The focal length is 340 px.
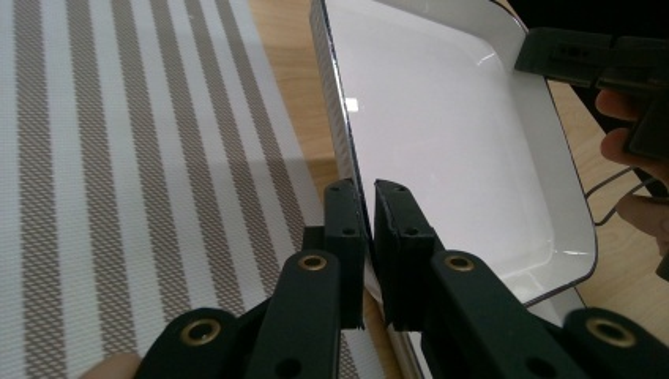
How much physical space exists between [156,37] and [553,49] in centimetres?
23.6

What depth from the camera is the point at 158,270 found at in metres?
0.154

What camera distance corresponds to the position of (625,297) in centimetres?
30.5

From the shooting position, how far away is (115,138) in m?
0.174

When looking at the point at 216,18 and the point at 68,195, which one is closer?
the point at 68,195

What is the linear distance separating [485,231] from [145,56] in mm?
220

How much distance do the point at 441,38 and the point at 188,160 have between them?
167mm

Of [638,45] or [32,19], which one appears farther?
[32,19]

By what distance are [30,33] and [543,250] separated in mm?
305

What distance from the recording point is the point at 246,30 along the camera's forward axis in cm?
25.6

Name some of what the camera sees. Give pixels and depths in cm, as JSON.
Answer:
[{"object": "white tray", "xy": [458, 135], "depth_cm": 19.4}]

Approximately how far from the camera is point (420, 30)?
0.676ft

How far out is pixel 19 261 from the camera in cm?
13.4

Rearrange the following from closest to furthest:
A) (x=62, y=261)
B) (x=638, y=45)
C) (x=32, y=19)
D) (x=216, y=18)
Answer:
(x=62, y=261), (x=638, y=45), (x=32, y=19), (x=216, y=18)

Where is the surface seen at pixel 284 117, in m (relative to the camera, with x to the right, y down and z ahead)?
(-0.034, -0.049, 0.231)

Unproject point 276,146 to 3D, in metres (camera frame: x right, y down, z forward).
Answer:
(-0.036, -0.028, 0.217)

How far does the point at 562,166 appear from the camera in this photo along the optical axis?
0.206 m

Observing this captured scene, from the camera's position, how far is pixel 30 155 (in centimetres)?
15.3
